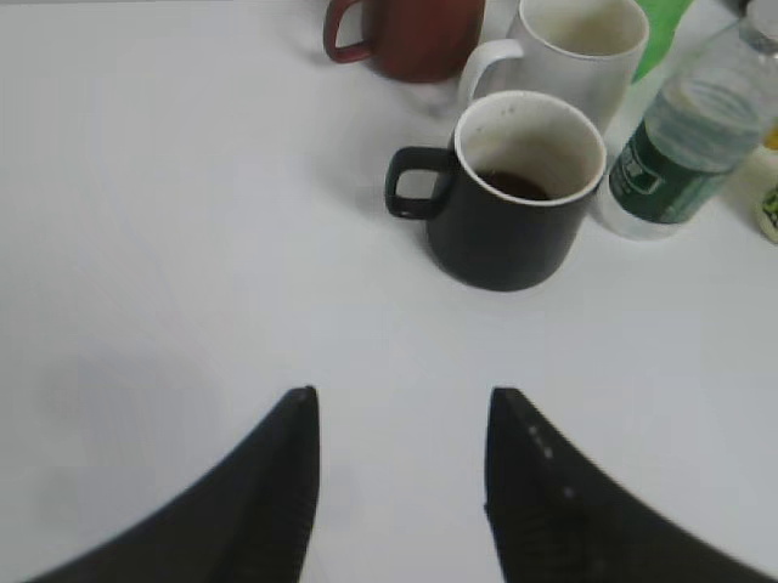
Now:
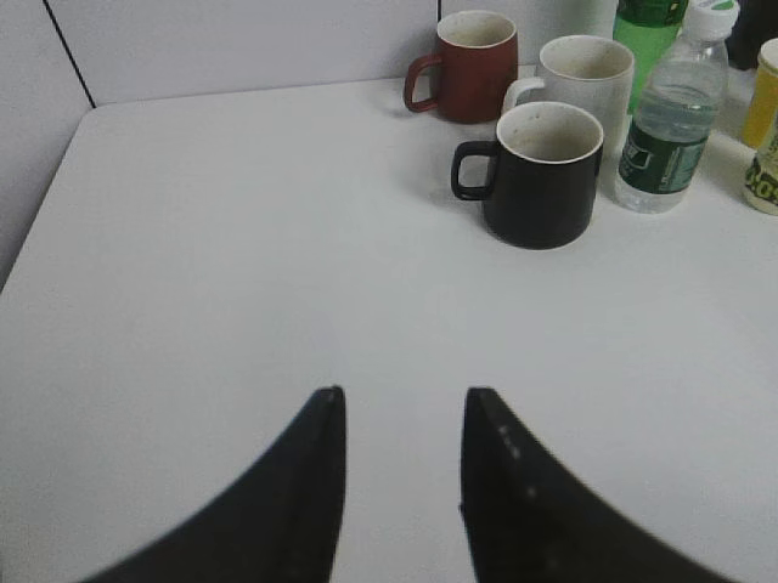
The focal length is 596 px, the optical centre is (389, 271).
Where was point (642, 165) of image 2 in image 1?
[645, 190]
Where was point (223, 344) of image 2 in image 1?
[38, 451]
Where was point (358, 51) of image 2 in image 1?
out of view
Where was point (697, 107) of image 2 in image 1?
[738, 132]
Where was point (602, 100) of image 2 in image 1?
[600, 85]
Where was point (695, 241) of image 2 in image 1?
[697, 290]
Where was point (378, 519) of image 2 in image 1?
out of view
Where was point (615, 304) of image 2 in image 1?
[594, 389]
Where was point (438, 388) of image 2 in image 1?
[353, 532]
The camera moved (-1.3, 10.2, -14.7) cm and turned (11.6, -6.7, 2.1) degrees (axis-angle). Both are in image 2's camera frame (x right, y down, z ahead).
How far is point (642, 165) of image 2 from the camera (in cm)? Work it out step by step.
In image 1: (645, 190)
Lens distortion: small
With the camera's turn undone = (645, 190) rotated by (-11.6, 6.7, -2.1) degrees = (729, 299)
Parallax in y = 299 − 165 = 134 px
Pixels from centre = 299 − 271 = 28 px
Depth = (focal length × move down − pixels from centre × move ahead) ÷ parallax = (596 × 10.2 − 28 × (-14.7)) ÷ 134 = (6079.2 − (-411.6)) ÷ 134 = 6490.8 ÷ 134 = 48.4 cm
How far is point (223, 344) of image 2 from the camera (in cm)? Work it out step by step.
In image 1: (38, 451)
Lens distortion: small
With the camera's turn undone = (38, 451) rotated by (-11.6, 6.7, -2.1) degrees = (110, 589)
Parallax in y = 589 − 344 = 245 px
Pixels from centre = 589 − 271 = 318 px
Depth = (focal length × move down − pixels from centre × move ahead) ÷ parallax = (596 × 10.2 − 318 × (-14.7)) ÷ 245 = (6079.2 − (-4674.6)) ÷ 245 = 10753.8 ÷ 245 = 43.9 cm
